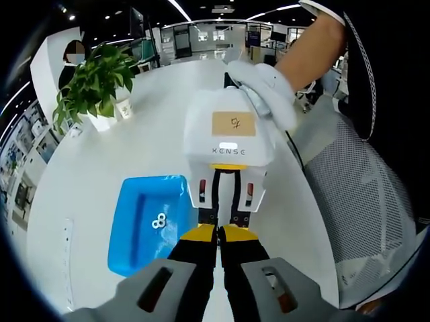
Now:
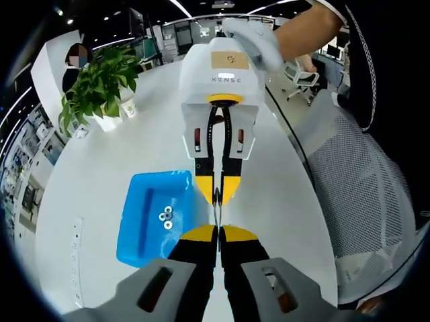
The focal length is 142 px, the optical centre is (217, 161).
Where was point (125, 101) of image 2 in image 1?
[120, 101]
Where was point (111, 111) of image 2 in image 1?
[105, 111]
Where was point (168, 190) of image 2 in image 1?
[161, 196]
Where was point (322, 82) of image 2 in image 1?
[318, 89]
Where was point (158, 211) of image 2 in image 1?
[151, 218]
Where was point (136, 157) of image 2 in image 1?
[128, 160]
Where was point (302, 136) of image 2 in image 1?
[299, 143]
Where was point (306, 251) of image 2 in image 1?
[307, 259]
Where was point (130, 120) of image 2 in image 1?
[124, 121]
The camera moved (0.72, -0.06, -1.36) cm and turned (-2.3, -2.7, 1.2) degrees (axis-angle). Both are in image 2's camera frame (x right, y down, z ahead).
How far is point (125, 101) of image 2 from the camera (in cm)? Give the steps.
Same point in image 1: (120, 101)
Lens distortion: too large to triangulate
Estimated depth ≈ 43.4 cm
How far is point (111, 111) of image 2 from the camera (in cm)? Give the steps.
Same point in image 1: (105, 111)
Lens distortion: too large to triangulate
Estimated depth ≈ 36.8 cm
